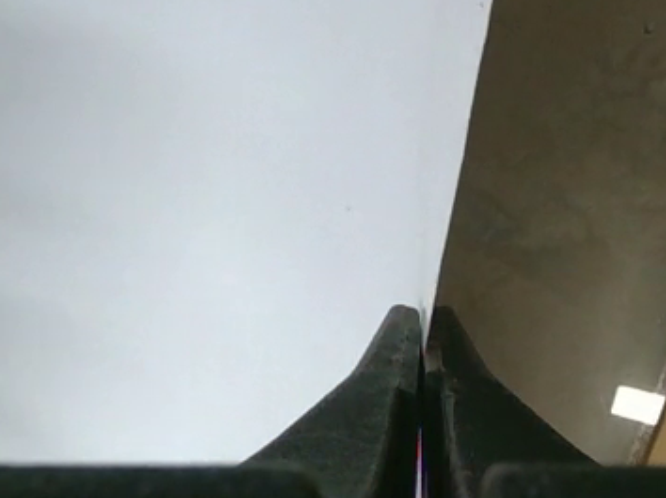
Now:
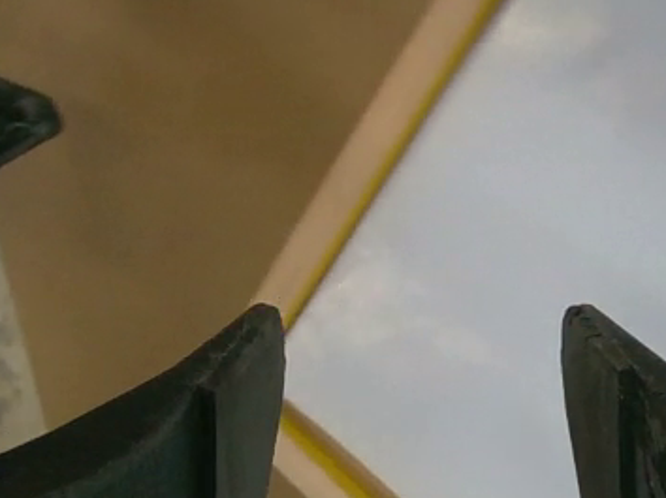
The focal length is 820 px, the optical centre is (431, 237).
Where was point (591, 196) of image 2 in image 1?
[2, 209]
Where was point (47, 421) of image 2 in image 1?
out of view
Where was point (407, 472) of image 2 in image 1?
out of view
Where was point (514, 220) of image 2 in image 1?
out of view
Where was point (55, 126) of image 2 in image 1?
out of view
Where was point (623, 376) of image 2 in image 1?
on the gripper
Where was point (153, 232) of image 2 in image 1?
out of view
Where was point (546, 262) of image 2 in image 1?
out of view
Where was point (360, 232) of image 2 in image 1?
out of view
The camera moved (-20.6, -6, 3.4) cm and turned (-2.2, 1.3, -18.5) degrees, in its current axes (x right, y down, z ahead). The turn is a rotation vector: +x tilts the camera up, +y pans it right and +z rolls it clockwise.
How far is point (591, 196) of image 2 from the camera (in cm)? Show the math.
Same point in image 1: (2, 209)
Lens distortion: small
Corrected for the turn = (2, 209) rotated by (2.2, -1.3, 18.5) degrees = (13, 37)
Shift in x = 13 − 591 = -578 px
Pixels from centre = 13 − 431 = -418 px
Depth = (focal length × move right − pixels from centre × move ahead) ÷ shift = (820 × (-20.6) − (-418) × 3.4) ÷ (-578) = (-16892 − (-1421.2)) ÷ (-578) = -15470.8 ÷ (-578) = 26.8 cm
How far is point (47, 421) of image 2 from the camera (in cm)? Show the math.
Same point in image 1: out of view, so can't triangulate
Depth by eye ≈ 39.5 cm
